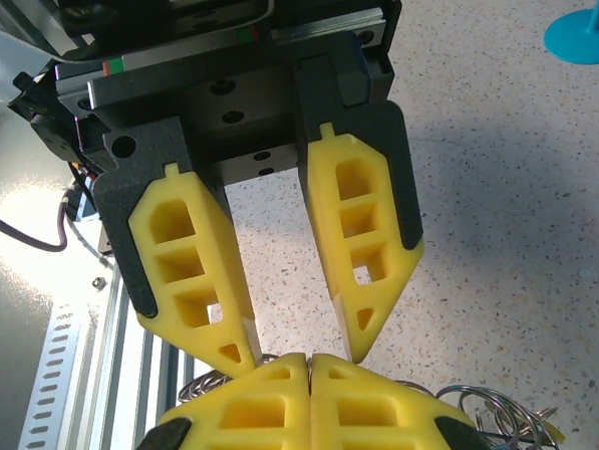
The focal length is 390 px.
need distance the spot at 8,315 to the spot at 197,210
Answer in centimetres. Leave out the unit. Answer: 42.4
What is the distance between the camera and the spot at 455,241, in centimetres? Leave out the unit. Answer: 30.2
Estimate the true distance between the spot at 318,64 and the spot at 455,241. Answer in centimetres. Leave out the unit. Answer: 23.5
whats closer to the camera the spot at 125,126 or the spot at 301,197 Answer: spot at 125,126
If I'm looking through this camera, how far away is the spot at 8,315, in centimetres? Leave out the unit. Answer: 40.7
